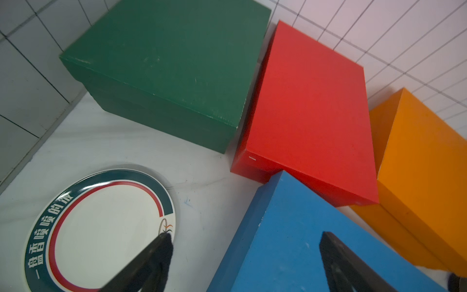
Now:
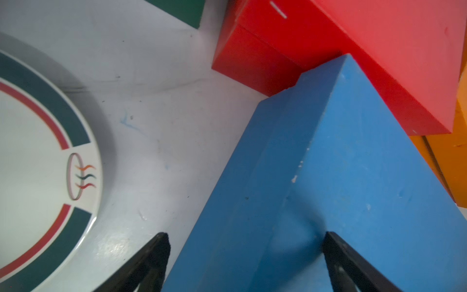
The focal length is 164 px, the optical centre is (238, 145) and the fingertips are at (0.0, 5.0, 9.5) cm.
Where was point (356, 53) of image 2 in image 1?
[288, 169]
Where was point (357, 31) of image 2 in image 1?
[286, 161]
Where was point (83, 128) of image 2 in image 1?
[171, 205]
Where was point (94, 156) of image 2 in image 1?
[173, 219]
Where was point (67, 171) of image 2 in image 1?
[159, 227]
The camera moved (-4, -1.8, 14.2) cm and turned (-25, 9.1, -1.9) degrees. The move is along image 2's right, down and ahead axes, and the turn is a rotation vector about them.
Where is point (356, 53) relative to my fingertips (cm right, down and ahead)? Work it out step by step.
Match in image 1: (288, 169)
Lens distortion: small
Corrected for the turn = (288, 169) rotated by (25, -9.1, 1.9) degrees = (262, 97)
Shift in x = 262 - 356 = -94 px
Pixels from centre = 262 - 238 = 24 px
Depth = (focal length * move right - pixels from centre * move ahead) / shift = (164 * (-4) - 24 * 14.2) / (-94) = (-656 - 340.8) / (-94) = -996.8 / (-94) = 10.6 cm
Right of the camera ≈ 7.7 cm
Down from the camera ≈ -5.6 cm
From the fingertips = (right, down, depth) - fingertips = (7.7, -5.6, 10.6) - (0.0, 5.0, 9.5) = (7.7, -10.6, 1.1) cm
Between the fingers? no
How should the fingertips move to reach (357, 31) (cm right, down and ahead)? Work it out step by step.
Match in image 1: (286, 161)
Lens distortion: small
Corrected for the turn = (286, 161) rotated by (25, -9.1, 1.9) degrees = (261, 89)
Shift in x = 261 - 357 = -96 px
Pixels from centre = 261 - 238 = 23 px
Depth = (focal length * move right - pixels from centre * move ahead) / shift = (164 * (-4) - 23 * 14.2) / (-96) = (-656 - 326.6) / (-96) = -982.6 / (-96) = 10.2 cm
Right of the camera ≈ 7.4 cm
Down from the camera ≈ -6.7 cm
From the fingertips = (right, down, depth) - fingertips = (7.4, -6.7, 10.2) - (0.0, 5.0, 9.5) = (7.4, -11.7, 0.7) cm
Between the fingers? no
